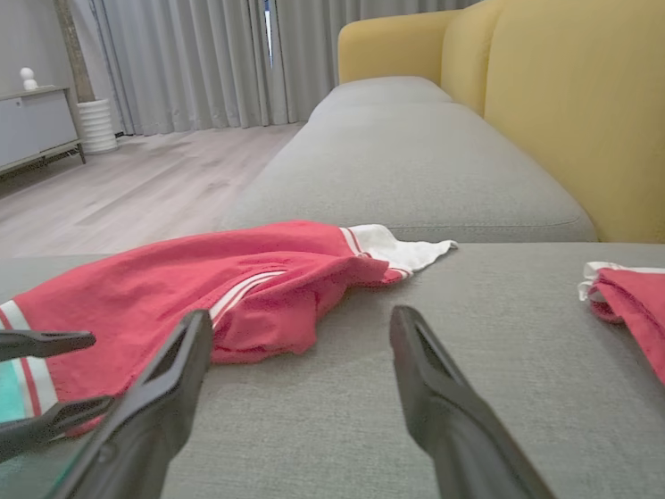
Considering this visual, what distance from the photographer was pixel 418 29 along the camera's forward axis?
2.557m

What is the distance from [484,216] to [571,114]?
0.316 meters

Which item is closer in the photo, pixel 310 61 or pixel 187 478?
pixel 187 478

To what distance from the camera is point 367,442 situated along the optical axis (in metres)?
0.217

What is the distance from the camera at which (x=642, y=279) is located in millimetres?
279

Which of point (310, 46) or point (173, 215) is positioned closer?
point (173, 215)

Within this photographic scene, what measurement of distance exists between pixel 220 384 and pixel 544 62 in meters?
0.948

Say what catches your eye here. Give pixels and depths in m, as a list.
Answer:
- garment (169,286): 0.306 m
- yellow backrest (660,107): 0.539 m

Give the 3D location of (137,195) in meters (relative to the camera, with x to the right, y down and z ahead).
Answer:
(-0.942, -0.265, 2.080)

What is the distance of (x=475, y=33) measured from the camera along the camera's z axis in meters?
1.668

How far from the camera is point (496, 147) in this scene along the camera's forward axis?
2.893 ft

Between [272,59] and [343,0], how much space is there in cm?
66.7

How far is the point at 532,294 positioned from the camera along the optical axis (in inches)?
13.51

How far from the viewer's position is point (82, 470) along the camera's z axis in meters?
0.060

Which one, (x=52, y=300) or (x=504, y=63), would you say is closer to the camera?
(x=52, y=300)

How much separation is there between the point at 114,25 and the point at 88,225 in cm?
261.8

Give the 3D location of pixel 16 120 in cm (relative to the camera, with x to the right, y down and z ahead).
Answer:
(-173.8, -71.4, 231.3)

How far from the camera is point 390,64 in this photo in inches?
104.37
